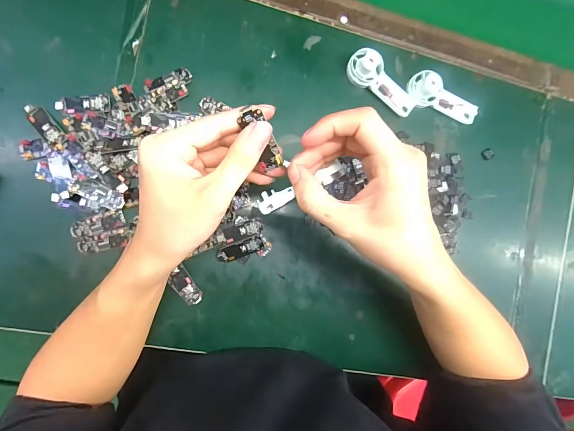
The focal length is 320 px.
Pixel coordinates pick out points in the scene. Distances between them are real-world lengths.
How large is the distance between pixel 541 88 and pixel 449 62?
0.135 meters

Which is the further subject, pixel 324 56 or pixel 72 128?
pixel 324 56

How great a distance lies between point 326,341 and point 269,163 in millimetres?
235

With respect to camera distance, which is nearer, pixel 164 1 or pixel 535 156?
pixel 164 1

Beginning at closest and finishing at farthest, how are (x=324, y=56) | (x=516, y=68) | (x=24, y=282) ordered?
(x=24, y=282)
(x=324, y=56)
(x=516, y=68)

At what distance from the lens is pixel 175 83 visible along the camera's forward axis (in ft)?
1.115

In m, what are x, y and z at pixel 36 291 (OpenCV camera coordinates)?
(-0.249, 0.076, 0.318)

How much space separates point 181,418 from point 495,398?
266mm

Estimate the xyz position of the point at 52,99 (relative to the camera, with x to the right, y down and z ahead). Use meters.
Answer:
(-0.238, -0.117, 0.323)

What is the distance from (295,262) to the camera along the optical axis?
0.371 metres

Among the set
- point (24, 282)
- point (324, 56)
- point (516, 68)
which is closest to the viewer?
point (24, 282)

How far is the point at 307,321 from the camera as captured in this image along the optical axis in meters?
0.369

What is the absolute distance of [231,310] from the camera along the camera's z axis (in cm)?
35.6

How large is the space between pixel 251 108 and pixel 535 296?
0.445 meters

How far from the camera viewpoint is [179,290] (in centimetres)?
34.0

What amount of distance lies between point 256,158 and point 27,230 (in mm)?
265

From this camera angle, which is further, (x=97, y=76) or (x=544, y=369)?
(x=544, y=369)

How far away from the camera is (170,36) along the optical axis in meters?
0.345

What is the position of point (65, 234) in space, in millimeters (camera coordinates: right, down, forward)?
(-227, 20, 326)

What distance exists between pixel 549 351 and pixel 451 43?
425 millimetres

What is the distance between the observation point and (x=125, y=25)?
33.8 cm

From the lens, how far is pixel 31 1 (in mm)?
325

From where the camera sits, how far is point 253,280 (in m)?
0.361
